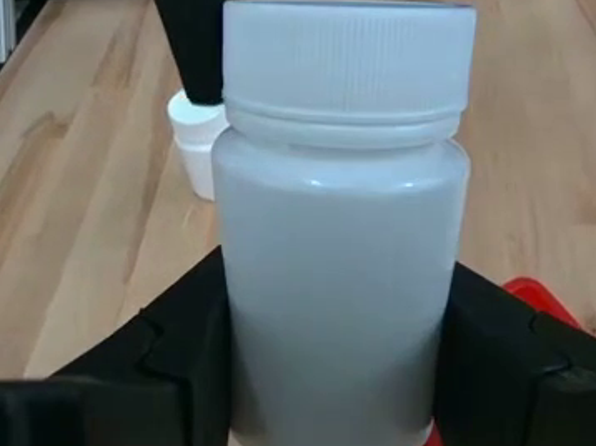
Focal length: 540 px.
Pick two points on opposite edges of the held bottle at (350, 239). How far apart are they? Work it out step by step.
Real size ~ 3.3 cm
Edges: (218, 233), (458, 244)
Size in pixels = sqrt((458 - 218)**2 + (244 - 233)**2) = 240 px
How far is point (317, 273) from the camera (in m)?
0.069
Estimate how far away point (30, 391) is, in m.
0.034
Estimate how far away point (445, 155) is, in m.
0.069
